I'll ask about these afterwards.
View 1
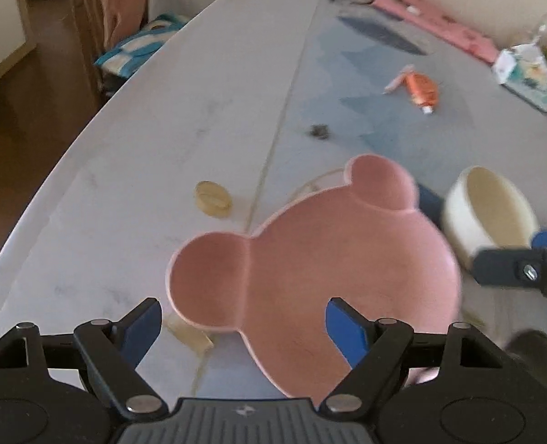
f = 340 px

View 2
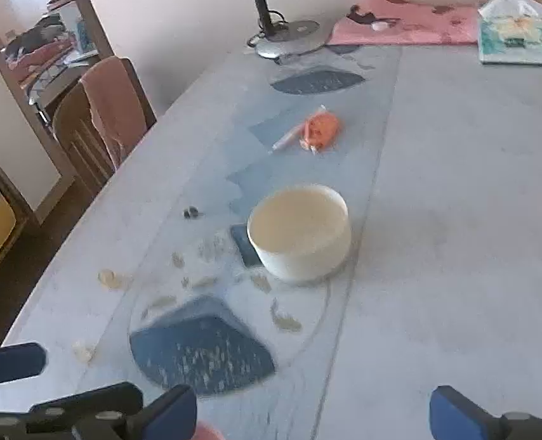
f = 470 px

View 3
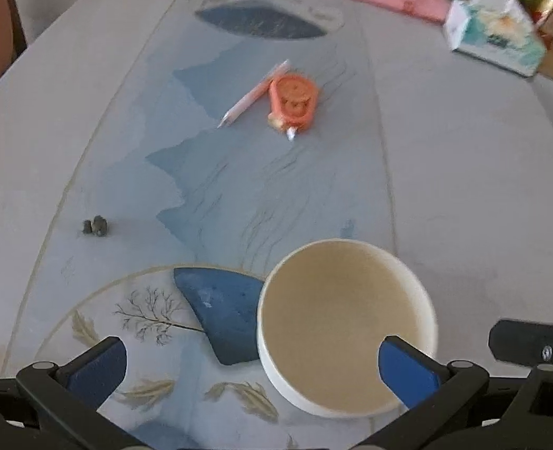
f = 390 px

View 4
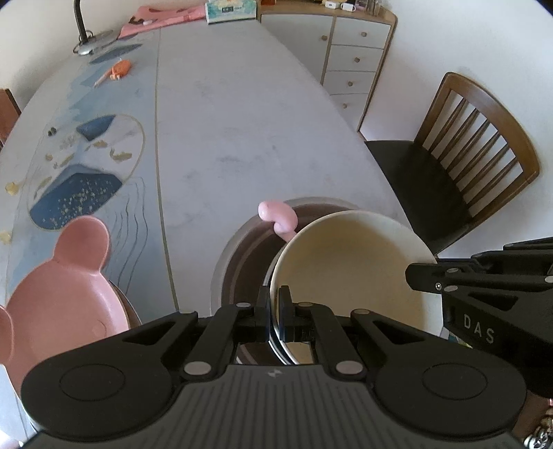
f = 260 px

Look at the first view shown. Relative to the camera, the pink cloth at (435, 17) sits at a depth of 74.5 cm.
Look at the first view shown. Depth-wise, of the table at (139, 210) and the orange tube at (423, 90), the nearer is the table.
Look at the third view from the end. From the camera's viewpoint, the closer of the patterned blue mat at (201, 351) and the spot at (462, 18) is the patterned blue mat at (201, 351).
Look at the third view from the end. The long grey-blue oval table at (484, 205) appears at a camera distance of 53.2 cm.
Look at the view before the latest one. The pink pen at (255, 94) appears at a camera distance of 40.3 cm.
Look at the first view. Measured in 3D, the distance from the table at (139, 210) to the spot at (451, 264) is 27.1 cm.
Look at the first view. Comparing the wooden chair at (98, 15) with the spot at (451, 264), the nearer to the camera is the spot at (451, 264).
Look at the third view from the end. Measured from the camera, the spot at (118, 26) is 138.0 cm away.
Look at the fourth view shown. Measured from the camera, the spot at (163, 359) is 6.2 cm away.
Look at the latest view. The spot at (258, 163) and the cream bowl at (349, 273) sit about 21.0 cm from each other.
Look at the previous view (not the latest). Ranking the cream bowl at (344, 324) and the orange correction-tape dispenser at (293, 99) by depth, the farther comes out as the orange correction-tape dispenser.
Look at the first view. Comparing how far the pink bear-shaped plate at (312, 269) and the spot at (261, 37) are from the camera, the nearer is the pink bear-shaped plate at (312, 269).
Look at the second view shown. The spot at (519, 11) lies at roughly 72.2 cm from the camera.
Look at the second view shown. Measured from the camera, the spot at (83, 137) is 124.6 cm away.
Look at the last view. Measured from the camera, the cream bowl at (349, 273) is 18.2 cm away.
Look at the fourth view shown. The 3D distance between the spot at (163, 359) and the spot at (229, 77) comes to 51.6 cm.
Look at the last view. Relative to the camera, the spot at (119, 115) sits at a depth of 38.6 cm.
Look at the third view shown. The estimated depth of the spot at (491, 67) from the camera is 55.5 cm.
